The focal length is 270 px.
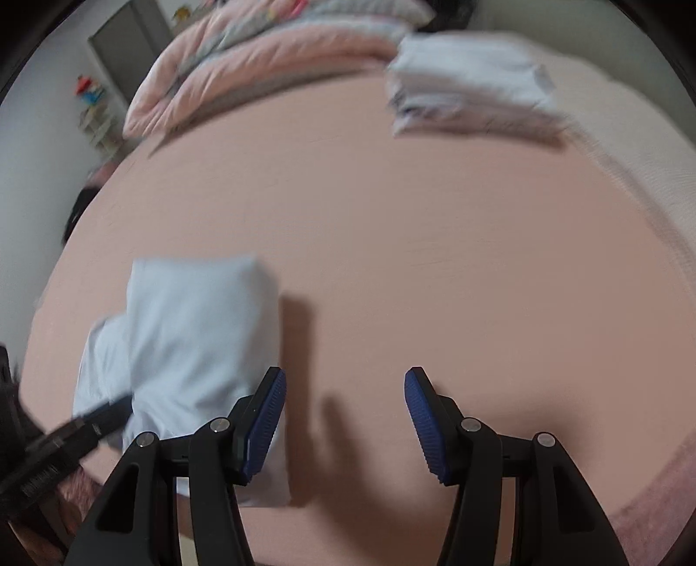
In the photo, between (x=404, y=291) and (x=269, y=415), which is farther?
(x=404, y=291)

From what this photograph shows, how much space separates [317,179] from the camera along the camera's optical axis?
25.0cm

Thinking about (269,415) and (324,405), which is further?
(324,405)

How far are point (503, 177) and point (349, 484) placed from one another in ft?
0.890

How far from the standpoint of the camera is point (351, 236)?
202 mm

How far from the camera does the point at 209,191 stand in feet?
0.993

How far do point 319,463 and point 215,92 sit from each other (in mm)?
859

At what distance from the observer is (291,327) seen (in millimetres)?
177

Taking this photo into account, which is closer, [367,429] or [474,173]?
[367,429]

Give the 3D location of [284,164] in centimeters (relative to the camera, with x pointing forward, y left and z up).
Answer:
(28.4, 7.7, 16.4)

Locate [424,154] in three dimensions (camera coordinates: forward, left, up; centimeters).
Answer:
(23.7, -7.8, 15.1)

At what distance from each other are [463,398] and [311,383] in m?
0.088

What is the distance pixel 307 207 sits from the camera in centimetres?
23.1

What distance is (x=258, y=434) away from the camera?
0.260 ft

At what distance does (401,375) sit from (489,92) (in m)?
0.359

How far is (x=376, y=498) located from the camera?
0.377 feet

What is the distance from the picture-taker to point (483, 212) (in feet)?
0.614
